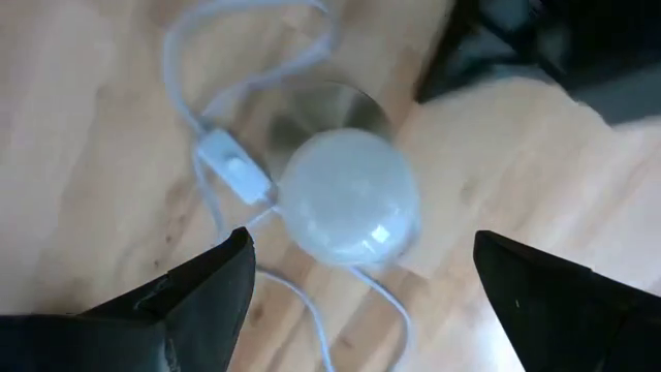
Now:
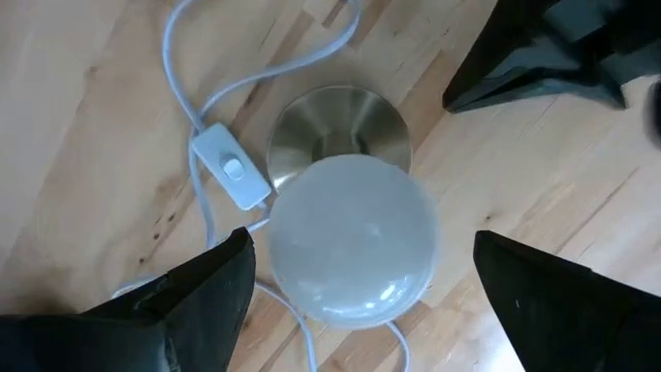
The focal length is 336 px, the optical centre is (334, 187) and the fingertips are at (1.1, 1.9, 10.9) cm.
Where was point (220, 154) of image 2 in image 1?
[223, 155]
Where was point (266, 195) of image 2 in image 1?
[268, 189]
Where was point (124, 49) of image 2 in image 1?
[129, 67]
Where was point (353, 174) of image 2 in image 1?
[342, 148]
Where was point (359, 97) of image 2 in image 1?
[342, 93]
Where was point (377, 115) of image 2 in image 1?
[359, 107]
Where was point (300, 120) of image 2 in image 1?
[292, 118]
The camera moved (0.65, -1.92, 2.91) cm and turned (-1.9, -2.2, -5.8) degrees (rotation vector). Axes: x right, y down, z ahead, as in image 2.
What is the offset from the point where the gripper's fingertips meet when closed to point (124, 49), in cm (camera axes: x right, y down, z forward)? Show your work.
Match in image 1: (129, 67)
Lens distortion: small
Corrected for the turn = (129, 67) rotated by (1.9, 2.2, 5.8) degrees = (157, 38)
Shift in x = 157 - 124 = 33 px
Pixels from centre = 157 - 334 = -177 px
Depth = (focal length * move right - pixels from centre * move ahead) / shift = (336 * 0.65 - (-177) * 2.91) / 33 = (218.4 - (-515.07)) / 33 = 733.47 / 33 = 22.2 cm
Right of the camera ≈ -14.0 cm
Down from the camera ≈ -9.3 cm
From the fingertips = (right, down, depth) - fingertips = (-14.0, -9.3, 22.2) - (1.1, 1.9, 10.9) = (-15.1, -11.2, 11.3) cm
Would closing now pinch that exact spot? no
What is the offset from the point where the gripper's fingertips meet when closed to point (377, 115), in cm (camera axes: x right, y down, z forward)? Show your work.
Match in image 1: (359, 107)
Lens distortion: small
Corrected for the turn = (359, 107) rotated by (1.9, 2.2, 5.8) degrees = (381, 98)
Shift in y = 98 - 115 = -17 px
Pixels from centre = 98 - 187 = -89 px
Depth = (focal length * move down - pixels from centre * move ahead) / shift = (336 * (-1.92) - (-89) * 2.91) / (-17) = (-645.12 - (-258.99)) / (-17) = -386.13 / (-17) = 22.7 cm
Right of the camera = (x - centre x) * depth / focal length = (377 - 334) * 22.7 / 336 = 2.9 cm
Down from the camera = (y - centre y) * depth / focal length = (115 - 187) * 22.7 / 336 = -4.9 cm
From the fingertips = (right, down, depth) - fingertips = (2.9, -4.9, 22.7) - (1.1, 1.9, 10.9) = (1.8, -6.8, 11.8) cm
Would closing now pinch that exact spot? no
